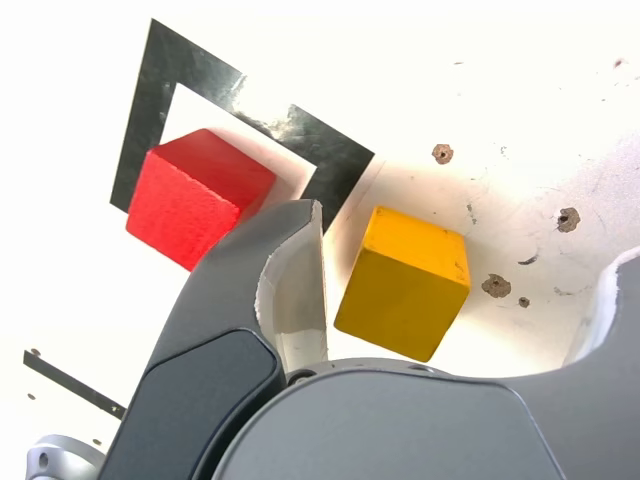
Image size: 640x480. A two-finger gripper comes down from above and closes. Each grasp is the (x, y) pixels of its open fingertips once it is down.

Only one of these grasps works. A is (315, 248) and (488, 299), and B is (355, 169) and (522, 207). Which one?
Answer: A

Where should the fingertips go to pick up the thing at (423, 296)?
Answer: [[333, 242], [474, 292]]

